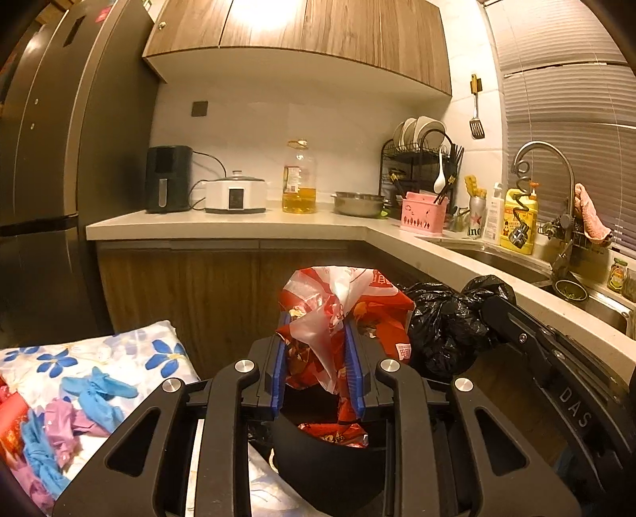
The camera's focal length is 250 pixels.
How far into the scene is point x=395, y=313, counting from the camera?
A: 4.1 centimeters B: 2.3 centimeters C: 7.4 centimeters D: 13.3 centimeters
D: 13.3 centimeters
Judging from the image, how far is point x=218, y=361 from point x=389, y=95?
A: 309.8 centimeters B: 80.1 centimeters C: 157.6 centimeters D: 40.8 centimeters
C: 157.6 centimeters
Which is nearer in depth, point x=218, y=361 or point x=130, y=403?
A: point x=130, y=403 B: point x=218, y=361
A: point x=130, y=403
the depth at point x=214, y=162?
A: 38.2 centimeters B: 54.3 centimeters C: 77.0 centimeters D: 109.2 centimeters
D: 109.2 centimeters
